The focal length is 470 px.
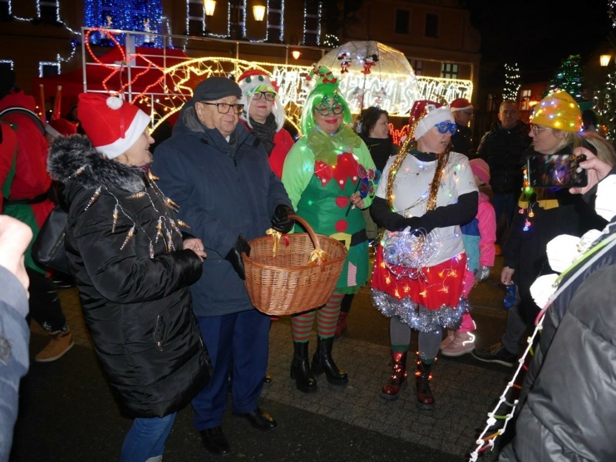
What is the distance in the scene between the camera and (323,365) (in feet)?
12.4

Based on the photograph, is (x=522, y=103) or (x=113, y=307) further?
(x=522, y=103)

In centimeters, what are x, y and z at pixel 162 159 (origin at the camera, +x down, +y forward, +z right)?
(-40, 268, -82)

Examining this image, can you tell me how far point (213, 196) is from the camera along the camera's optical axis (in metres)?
2.70

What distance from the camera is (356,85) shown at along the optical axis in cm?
662

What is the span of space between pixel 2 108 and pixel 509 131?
642 cm

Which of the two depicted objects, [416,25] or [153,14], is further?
[416,25]

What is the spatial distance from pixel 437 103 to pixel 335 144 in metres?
0.80

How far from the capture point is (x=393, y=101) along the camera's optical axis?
6.81 m

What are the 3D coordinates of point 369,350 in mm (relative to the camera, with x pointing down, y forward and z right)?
(1087, 4328, 564)

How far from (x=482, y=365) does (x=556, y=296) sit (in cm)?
321

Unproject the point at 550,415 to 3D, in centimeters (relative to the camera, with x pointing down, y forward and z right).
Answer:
(40, 103, 53)

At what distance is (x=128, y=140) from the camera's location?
2.16m

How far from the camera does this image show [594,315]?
99cm

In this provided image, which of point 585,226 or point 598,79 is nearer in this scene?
point 585,226

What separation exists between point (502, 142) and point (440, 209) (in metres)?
4.73

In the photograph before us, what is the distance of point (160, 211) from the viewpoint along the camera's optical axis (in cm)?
221

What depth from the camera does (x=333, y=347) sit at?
4367mm

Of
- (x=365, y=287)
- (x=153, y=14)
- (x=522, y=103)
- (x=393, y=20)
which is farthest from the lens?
(x=522, y=103)

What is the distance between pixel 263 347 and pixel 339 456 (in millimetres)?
810

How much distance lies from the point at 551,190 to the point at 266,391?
8.18ft

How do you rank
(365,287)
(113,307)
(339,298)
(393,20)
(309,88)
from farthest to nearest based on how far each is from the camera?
(393,20) → (365,287) → (309,88) → (339,298) → (113,307)

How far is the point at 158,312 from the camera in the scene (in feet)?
7.00
